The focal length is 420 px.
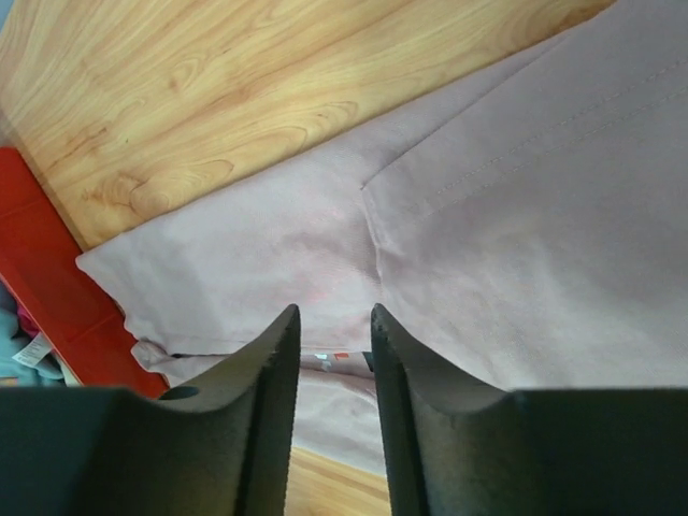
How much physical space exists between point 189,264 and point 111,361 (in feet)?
0.816

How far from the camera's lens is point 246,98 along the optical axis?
200mm

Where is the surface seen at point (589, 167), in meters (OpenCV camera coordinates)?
(0.075, -0.027, 0.123)

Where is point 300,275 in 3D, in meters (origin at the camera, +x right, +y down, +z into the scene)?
(-0.022, 0.011, 0.238)

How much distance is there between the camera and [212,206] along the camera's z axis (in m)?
0.257

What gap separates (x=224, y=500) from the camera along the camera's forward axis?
0.208ft

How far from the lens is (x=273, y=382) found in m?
0.089

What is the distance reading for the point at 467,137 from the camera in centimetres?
14.5

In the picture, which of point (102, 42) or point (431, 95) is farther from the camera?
point (102, 42)

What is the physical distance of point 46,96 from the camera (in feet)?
1.057

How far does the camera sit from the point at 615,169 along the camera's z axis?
0.119m

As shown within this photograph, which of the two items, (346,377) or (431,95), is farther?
(346,377)

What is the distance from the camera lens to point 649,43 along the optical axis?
0.353 feet

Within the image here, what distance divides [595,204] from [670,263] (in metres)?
0.027

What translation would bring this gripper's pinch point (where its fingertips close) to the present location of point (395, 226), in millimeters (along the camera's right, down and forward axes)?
(25, -33, 29)

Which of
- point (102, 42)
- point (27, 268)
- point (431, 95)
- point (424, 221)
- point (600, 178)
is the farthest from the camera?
point (27, 268)

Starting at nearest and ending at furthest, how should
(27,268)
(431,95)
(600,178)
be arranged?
(600,178), (431,95), (27,268)

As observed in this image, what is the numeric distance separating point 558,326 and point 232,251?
7.67 inches

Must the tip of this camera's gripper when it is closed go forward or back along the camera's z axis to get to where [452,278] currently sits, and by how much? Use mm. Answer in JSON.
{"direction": "forward", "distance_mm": 24}

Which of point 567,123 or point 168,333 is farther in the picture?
point 168,333

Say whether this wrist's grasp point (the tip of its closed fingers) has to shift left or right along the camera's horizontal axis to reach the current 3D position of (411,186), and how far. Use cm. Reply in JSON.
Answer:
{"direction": "right", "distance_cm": 3.0}

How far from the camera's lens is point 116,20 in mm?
226

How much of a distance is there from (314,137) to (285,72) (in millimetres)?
30

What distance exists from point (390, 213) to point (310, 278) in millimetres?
75

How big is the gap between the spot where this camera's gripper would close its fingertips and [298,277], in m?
0.095

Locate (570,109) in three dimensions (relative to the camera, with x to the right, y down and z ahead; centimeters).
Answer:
(7.0, -4.5, 12.5)

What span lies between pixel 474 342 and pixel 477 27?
12.3cm
